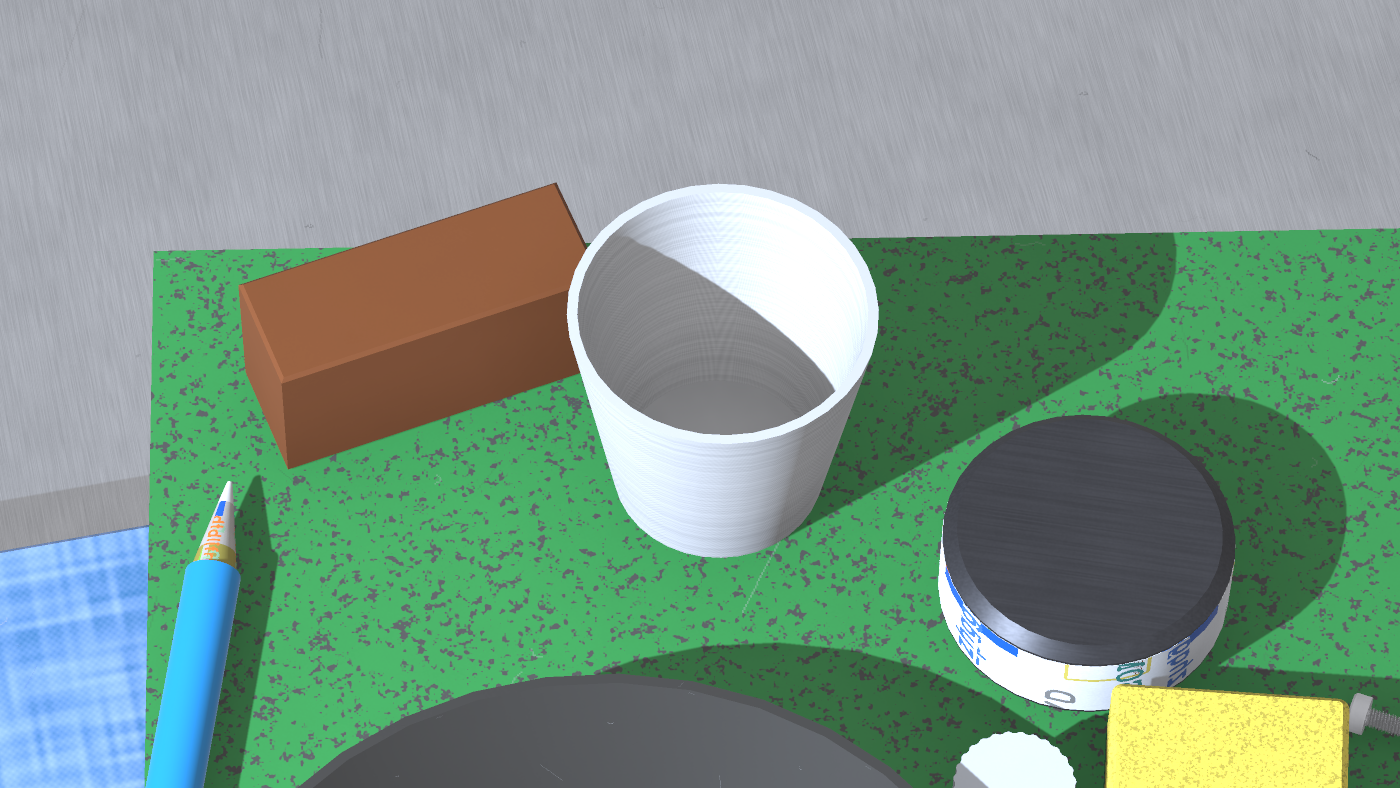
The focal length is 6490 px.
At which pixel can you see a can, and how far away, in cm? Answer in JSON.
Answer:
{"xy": [1085, 561], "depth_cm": 187.0}

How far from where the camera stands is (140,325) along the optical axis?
2928 millimetres

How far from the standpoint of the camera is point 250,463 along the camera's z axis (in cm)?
192.6

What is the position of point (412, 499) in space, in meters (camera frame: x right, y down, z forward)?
(-0.085, 0.031, 1.920)

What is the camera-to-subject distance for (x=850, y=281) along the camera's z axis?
187.2 centimetres

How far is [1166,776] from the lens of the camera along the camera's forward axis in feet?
6.036

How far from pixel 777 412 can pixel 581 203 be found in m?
1.042

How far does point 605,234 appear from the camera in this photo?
1.871 m

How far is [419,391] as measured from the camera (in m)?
1.917

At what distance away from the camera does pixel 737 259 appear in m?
1.900

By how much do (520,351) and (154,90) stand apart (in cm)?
110.4

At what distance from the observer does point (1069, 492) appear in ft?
6.177

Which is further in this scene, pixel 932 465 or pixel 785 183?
pixel 785 183

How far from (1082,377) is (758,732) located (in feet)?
0.590

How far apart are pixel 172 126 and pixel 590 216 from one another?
0.199 metres

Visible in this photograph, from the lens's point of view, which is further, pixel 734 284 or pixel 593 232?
pixel 593 232

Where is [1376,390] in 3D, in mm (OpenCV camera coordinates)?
(203, -1, 1945)
